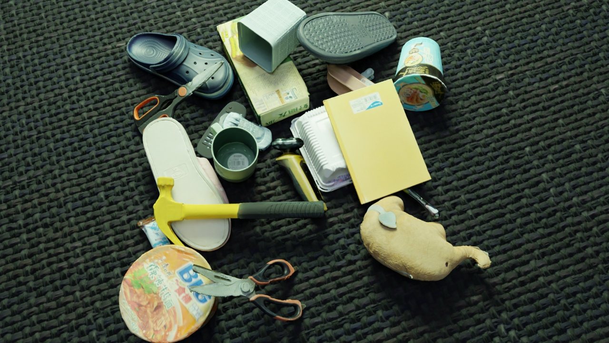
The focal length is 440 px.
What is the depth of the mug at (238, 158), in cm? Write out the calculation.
Edge pixels: (235, 127), (235, 182)
Actual size parallel to the image plane ≈ 10.4 cm
Size in pixels = 182 − 127 = 55 px
Distance from the camera = focal length × actual size / size in pixels = 440 × 10.4 / 55 = 83.2 cm
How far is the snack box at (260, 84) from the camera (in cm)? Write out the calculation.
Edge pixels: (241, 17), (289, 117)
Actual size parallel to the image plane ≈ 23.3 cm
Size in pixels = √((289 − 241)² + (117 − 17)²) = 111 px
Distance from the camera = focal length × actual size / size in pixels = 440 × 23.3 / 111 = 92.4 cm
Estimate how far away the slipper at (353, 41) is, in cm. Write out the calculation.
Edge pixels: (297, 38), (396, 36)
Actual size parallel to the image plane ≈ 20.6 cm
Size in pixels = √((396 − 297)² + (38 − 36)²) = 99 px
Distance from the camera = focal length × actual size / size in pixels = 440 × 20.6 / 99 = 91.6 cm
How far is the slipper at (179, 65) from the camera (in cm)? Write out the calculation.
Edge pixels: (132, 37), (232, 85)
Actual size parallel to the image plane ≈ 23.3 cm
Size in pixels = √((232 − 132)² + (85 − 37)²) = 111 px
Distance from the camera = focal length × actual size / size in pixels = 440 × 23.3 / 111 = 92.4 cm
